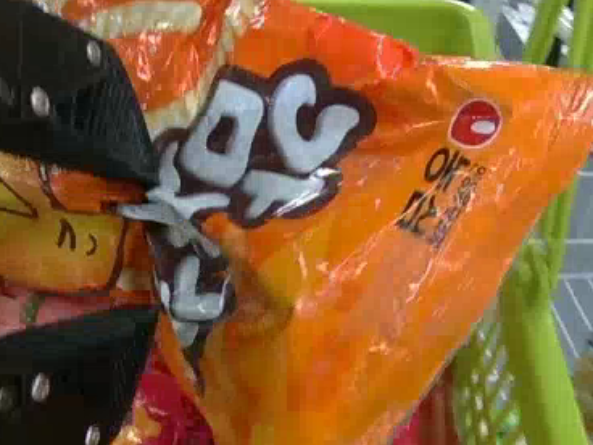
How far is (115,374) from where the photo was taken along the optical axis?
14.4 centimetres

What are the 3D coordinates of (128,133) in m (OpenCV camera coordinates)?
(-0.042, -0.022, 0.166)

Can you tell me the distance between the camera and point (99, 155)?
0.159 meters

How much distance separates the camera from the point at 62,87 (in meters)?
0.144

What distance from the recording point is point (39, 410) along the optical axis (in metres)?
0.125

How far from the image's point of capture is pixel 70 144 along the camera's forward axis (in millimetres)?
152

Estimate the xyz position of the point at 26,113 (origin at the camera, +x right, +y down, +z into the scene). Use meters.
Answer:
(-0.054, -0.022, 0.136)

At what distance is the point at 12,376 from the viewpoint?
11.9cm

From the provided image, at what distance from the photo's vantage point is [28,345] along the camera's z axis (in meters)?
0.131

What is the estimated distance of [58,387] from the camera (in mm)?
129

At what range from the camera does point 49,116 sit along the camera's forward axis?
14.2 centimetres

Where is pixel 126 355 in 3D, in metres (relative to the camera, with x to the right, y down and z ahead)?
(-0.038, 0.030, 0.147)
